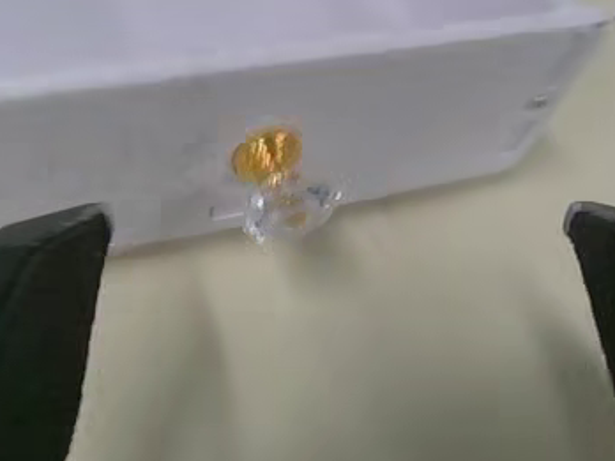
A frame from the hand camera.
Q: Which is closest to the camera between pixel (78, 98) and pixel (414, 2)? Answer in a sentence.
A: From the camera's viewpoint, the closer of pixel (78, 98) and pixel (414, 2) is pixel (78, 98).
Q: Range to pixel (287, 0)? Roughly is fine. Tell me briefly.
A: The camera is separated from pixel (287, 0) by 19 cm.
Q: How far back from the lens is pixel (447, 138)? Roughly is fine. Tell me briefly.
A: The depth at pixel (447, 138) is 16 cm.
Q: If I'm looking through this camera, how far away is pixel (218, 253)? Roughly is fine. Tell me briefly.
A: Measured from the camera, pixel (218, 253) is 15 cm away.
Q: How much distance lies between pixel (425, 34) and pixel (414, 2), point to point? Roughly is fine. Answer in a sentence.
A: The actual distance between pixel (425, 34) and pixel (414, 2) is close to 7 cm.
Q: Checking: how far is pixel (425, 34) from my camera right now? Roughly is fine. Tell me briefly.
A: Looking through the camera, pixel (425, 34) is about 13 cm away.
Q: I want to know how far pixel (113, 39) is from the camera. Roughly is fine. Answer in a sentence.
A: From the look of it, pixel (113, 39) is 17 cm from the camera.
